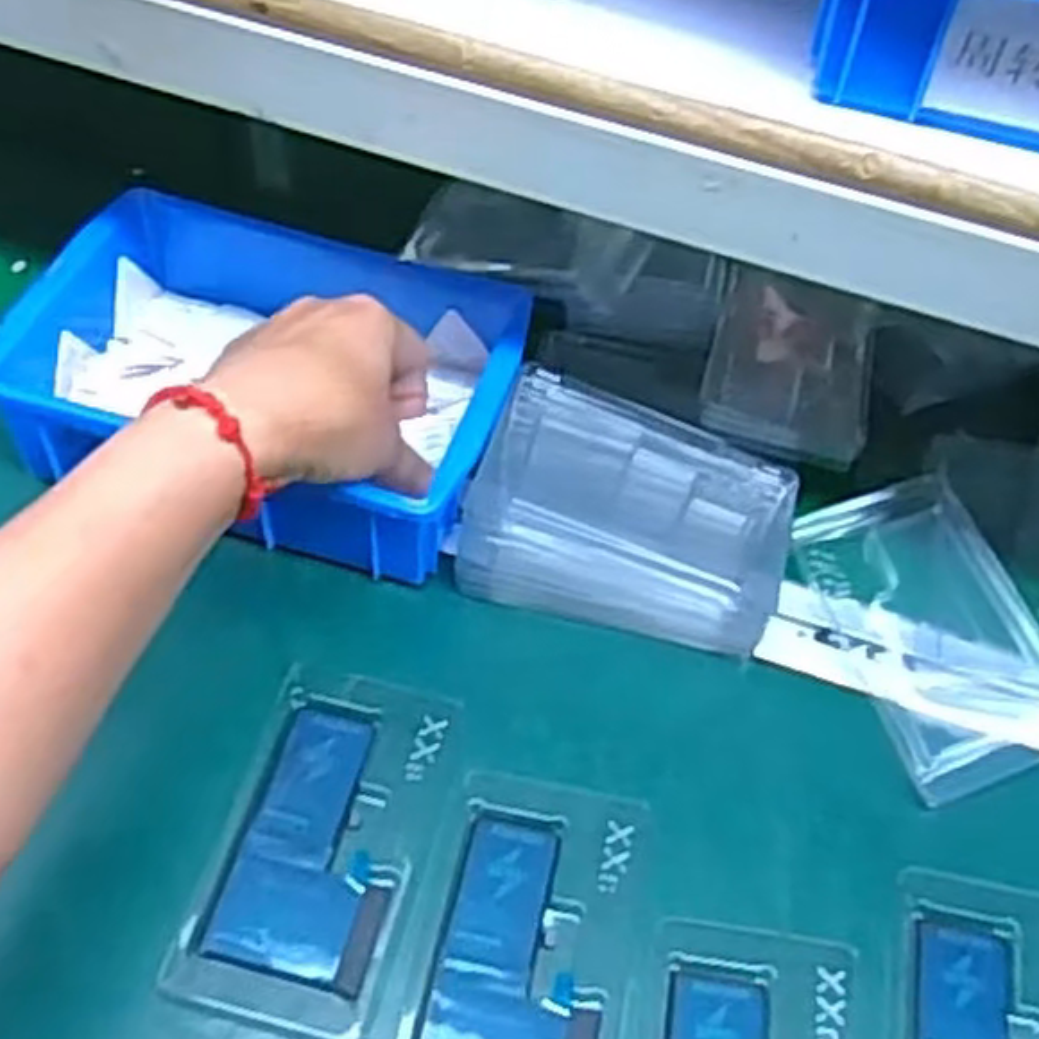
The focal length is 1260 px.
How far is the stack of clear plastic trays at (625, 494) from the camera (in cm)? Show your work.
Opposite edges: (475, 475), (788, 555)
True size ≈ 13.7 cm
Apparent size = √((788 - 475)² + (555 - 475)²) = 323 px
Distance from the camera = focal length × true size / apparent size = 1260 × 13.7 / 323 = 53.4 cm
